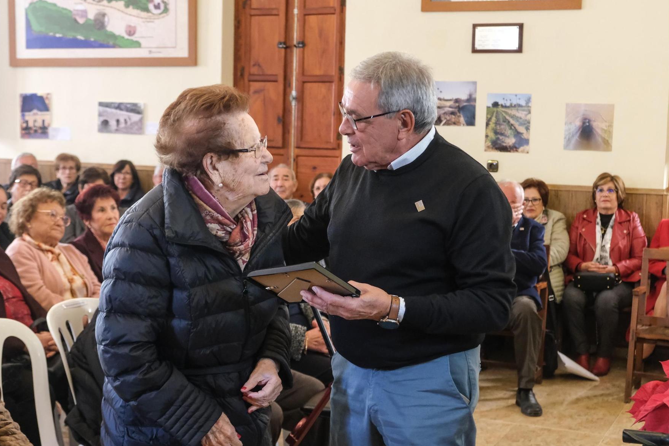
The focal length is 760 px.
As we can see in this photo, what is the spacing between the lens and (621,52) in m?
5.62

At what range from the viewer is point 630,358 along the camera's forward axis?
14.8 ft

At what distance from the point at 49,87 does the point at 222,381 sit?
673cm

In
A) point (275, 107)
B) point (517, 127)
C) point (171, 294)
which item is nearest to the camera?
point (171, 294)

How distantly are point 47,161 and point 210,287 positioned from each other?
6.64m

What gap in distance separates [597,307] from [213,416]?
411cm

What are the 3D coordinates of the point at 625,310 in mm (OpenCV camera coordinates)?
(2020, 606, 5251)

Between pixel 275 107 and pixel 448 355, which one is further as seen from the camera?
pixel 275 107

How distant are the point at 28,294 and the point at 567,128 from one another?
4.05m

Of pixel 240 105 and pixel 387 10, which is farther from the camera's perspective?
pixel 387 10

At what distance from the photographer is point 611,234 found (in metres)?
5.41

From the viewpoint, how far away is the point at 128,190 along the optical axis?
6999 mm

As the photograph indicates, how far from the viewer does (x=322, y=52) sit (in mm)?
6794

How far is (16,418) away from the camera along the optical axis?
2.85m

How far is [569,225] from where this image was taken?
5786 mm

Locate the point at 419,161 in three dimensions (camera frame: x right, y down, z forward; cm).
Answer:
(20, -14, 176)

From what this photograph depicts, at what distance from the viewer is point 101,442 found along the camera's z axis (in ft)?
5.91

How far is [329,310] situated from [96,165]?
632 cm

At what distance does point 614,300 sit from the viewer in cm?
514

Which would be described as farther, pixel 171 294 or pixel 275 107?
pixel 275 107

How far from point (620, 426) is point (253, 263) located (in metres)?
3.10

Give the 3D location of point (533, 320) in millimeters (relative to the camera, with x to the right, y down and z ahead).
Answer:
(1195, 587, 4564)

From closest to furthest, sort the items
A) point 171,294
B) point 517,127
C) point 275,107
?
point 171,294 → point 517,127 → point 275,107
